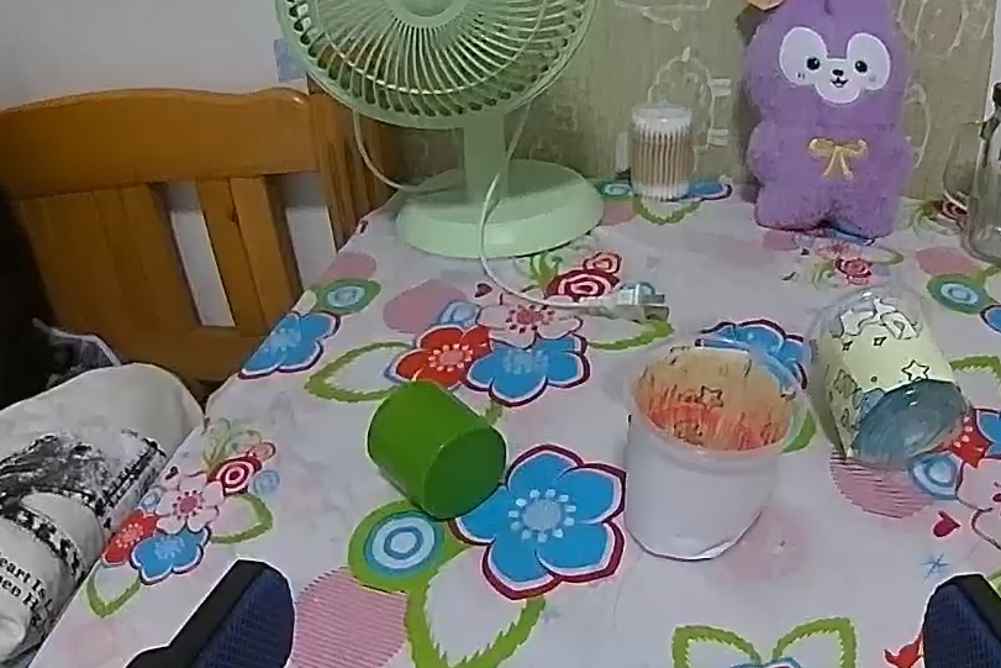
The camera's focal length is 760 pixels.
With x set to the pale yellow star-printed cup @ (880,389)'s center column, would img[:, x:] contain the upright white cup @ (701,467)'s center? no
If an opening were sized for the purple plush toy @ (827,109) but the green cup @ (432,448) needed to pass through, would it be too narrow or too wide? too wide
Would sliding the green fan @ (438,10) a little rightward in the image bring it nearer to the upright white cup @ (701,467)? yes
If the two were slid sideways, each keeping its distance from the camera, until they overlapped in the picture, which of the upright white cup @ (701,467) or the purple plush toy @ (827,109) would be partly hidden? the purple plush toy
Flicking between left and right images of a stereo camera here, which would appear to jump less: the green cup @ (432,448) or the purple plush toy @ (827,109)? the purple plush toy
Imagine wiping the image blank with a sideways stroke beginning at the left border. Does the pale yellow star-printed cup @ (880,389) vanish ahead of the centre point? no
